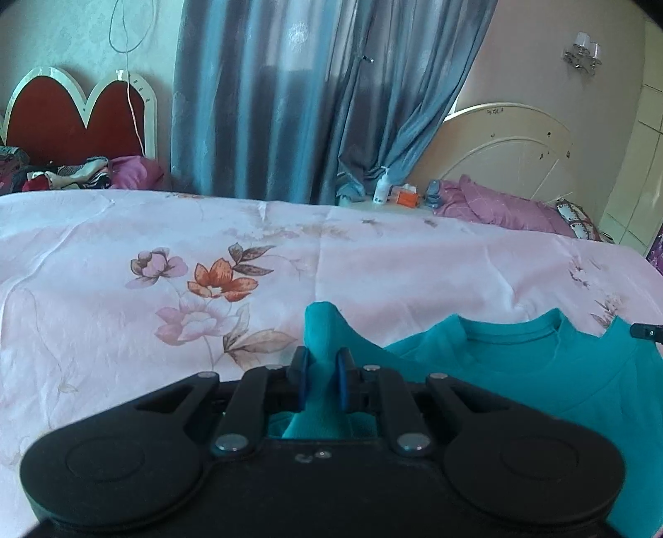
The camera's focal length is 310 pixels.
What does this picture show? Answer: A black two-fingered gripper is at a teal garment on a floral cloth, with blue curtains, two headboards and a wall lamp in the background.
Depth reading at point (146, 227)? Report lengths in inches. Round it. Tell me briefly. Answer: Maybe 11 in.
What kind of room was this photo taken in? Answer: It was taken in a bedroom.
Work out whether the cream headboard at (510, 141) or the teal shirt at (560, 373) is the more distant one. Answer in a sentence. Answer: The cream headboard is deeper.
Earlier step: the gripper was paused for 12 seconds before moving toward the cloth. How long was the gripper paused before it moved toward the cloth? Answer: The gripper was paused for 12 seconds.
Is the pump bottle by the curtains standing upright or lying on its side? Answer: The pump bottle is standing upright.
